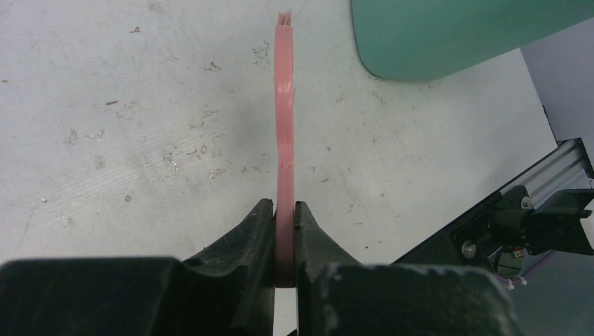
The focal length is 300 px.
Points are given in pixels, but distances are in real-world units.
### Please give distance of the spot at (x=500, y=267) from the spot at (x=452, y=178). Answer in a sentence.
The Euclidean distance from the spot at (x=500, y=267) to the spot at (x=452, y=178) measures 18.3 cm.

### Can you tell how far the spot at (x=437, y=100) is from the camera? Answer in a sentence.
The spot at (x=437, y=100) appears at a camera distance of 50.8 cm.

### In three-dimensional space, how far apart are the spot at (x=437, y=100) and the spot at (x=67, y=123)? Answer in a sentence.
Measured in 3D, the distance from the spot at (x=437, y=100) to the spot at (x=67, y=123) is 52.3 cm.

